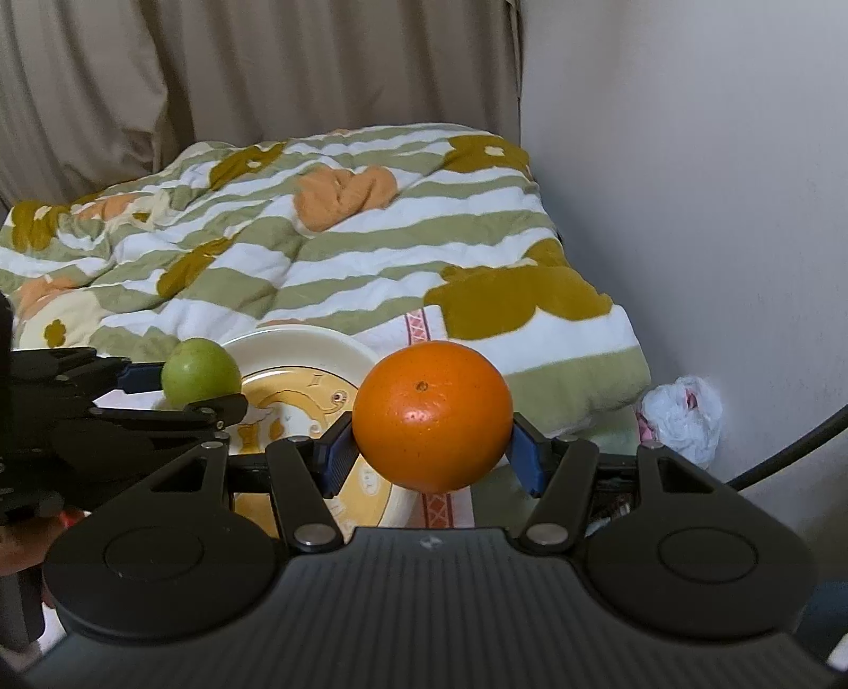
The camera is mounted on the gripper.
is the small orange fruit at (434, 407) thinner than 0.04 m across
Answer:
no
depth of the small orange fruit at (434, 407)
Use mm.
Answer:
Approximately 115 mm.
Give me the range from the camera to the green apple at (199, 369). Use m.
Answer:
0.202 m from the camera.
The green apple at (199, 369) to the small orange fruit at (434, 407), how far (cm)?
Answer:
Estimated: 16.0 cm.
